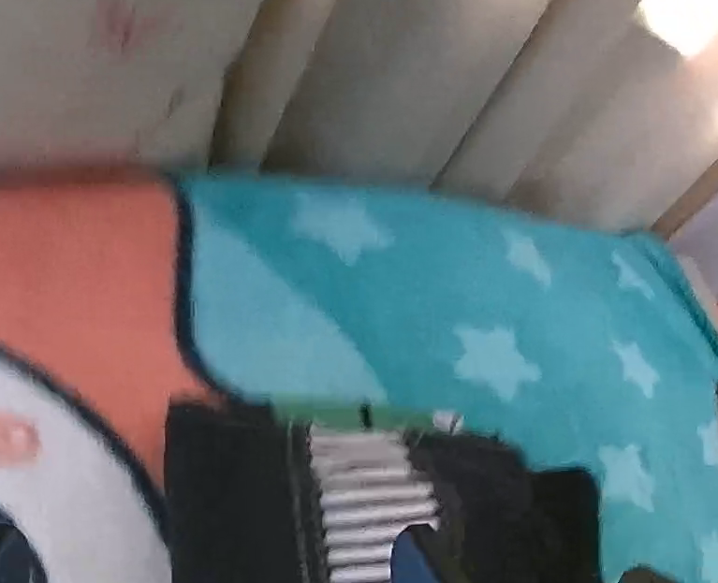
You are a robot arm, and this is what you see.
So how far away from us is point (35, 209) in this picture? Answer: 0.240 m.
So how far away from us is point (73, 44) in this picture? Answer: 0.167 m.
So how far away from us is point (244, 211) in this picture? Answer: 0.297 m.
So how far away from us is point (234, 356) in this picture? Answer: 0.246 m.
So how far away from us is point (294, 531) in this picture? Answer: 0.168 m.
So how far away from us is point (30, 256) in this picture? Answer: 0.225 m.
